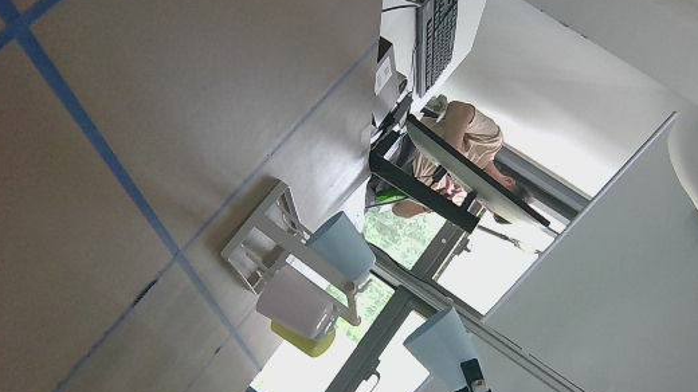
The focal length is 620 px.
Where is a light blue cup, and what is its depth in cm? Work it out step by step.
Pixel: (336, 240)
Endpoints: (321, 225), (368, 272)
Size in the image = √((368 − 321)² + (272 − 225)²) = 66 px
Actual size ≈ 9.1 cm
Distance = focal length × actual size / size in the image = 620 × 9.1 / 66 = 85.5 cm
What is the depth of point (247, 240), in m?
0.875
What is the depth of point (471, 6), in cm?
158.1
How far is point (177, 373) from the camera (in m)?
0.962
